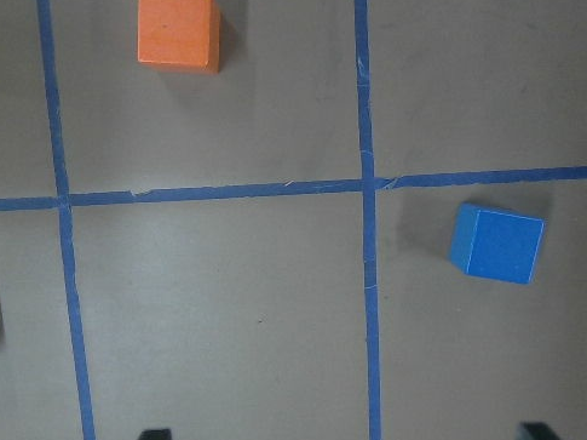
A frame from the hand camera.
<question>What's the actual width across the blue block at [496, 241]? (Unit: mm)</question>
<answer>Roughly 61 mm</answer>
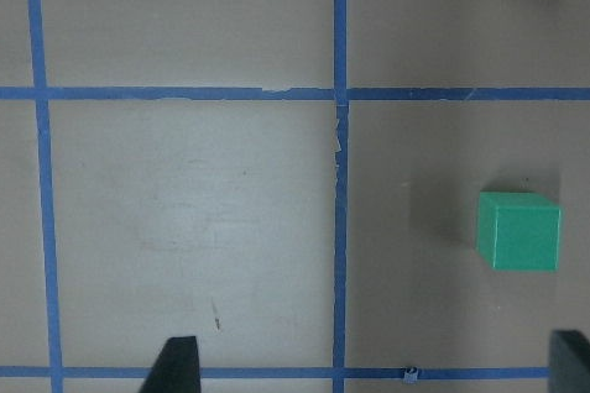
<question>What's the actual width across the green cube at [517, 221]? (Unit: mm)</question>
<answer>Roughly 62 mm</answer>
